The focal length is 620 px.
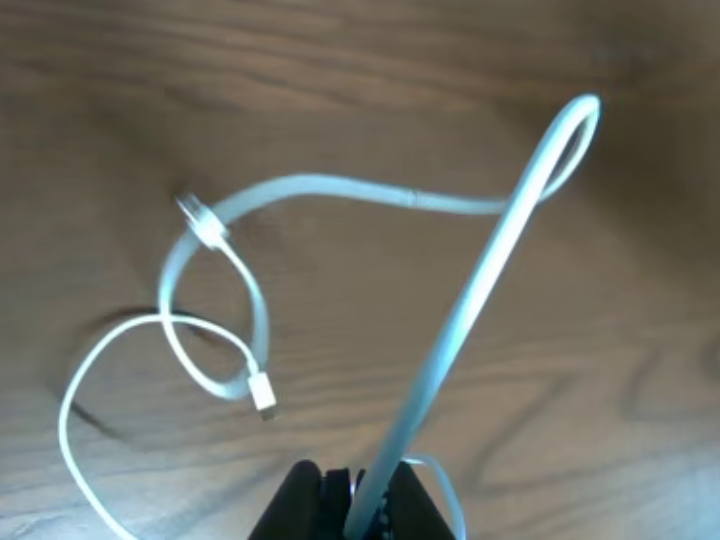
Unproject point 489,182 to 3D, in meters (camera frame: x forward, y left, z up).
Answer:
(0.398, -0.082, 0.055)

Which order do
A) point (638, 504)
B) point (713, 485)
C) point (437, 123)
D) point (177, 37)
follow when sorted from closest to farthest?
point (177, 37), point (437, 123), point (638, 504), point (713, 485)

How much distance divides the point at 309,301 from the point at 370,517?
25.3 centimetres

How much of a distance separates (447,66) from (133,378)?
0.263 meters

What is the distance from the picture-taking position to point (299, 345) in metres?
0.326

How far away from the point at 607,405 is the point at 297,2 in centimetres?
32.3

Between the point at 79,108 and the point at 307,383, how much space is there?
175mm

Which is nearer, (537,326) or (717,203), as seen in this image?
(537,326)

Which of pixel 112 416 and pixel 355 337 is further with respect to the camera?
pixel 355 337

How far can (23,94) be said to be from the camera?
28.1 cm

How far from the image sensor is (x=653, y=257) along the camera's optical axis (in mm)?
458

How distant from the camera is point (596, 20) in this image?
463 mm

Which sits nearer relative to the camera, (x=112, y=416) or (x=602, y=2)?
(x=112, y=416)

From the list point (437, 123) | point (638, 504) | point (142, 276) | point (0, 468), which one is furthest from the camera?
point (638, 504)

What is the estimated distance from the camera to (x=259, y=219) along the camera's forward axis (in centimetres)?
32.5

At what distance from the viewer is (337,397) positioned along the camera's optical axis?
1.092 ft

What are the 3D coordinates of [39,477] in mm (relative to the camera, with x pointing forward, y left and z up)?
(265, 139, -90)

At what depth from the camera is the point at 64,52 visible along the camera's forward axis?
292mm

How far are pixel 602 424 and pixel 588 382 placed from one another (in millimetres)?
30

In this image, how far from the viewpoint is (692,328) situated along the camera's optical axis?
469 millimetres

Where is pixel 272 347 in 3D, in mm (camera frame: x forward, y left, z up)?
(320, 45, -40)

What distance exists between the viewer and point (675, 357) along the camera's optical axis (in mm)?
456

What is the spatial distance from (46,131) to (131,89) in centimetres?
4.5
